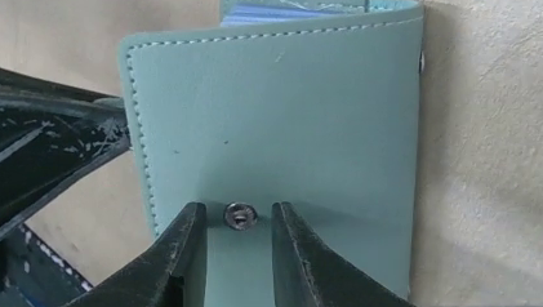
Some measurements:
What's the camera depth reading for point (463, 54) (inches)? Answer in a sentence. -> From the lens, point (463, 54) is about 5.9 inches away.
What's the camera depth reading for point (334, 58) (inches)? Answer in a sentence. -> From the lens, point (334, 58) is about 5.7 inches away.
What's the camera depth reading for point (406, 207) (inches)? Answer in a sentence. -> From the lens, point (406, 207) is about 6.4 inches away.
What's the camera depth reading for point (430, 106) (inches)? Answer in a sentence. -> From the lens, point (430, 106) is about 6.3 inches away.
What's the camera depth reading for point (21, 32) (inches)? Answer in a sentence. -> From the lens, point (21, 32) is about 12.1 inches away.
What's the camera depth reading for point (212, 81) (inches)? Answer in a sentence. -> From the lens, point (212, 81) is about 5.8 inches away.
